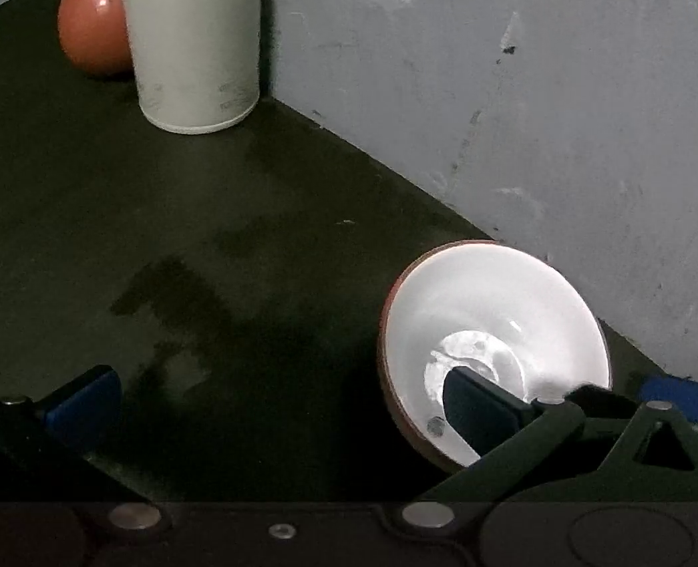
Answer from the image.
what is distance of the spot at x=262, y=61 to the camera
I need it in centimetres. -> approx. 24.7 centimetres
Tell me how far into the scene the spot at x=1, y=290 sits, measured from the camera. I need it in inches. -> approx. 6.8 inches
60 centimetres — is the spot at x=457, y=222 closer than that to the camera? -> yep
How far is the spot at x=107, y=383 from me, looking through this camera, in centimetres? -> approx. 12.9 centimetres
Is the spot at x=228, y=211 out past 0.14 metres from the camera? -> yep
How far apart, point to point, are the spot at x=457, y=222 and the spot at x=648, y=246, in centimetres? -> approx. 9.1 centimetres
